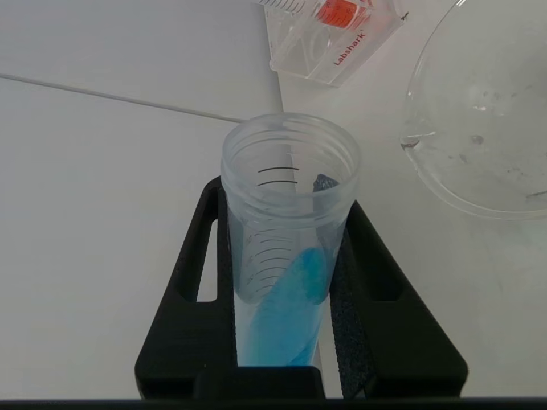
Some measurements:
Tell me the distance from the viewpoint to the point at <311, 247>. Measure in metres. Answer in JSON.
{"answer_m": 0.098}
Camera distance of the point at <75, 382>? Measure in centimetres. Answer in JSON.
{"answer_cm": 25.0}
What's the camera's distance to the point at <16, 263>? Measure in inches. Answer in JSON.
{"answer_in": 10.2}
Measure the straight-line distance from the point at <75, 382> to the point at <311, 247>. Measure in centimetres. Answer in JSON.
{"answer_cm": 24.3}
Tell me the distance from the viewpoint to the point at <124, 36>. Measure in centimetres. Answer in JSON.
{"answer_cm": 37.6}
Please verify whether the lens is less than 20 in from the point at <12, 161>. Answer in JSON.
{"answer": true}
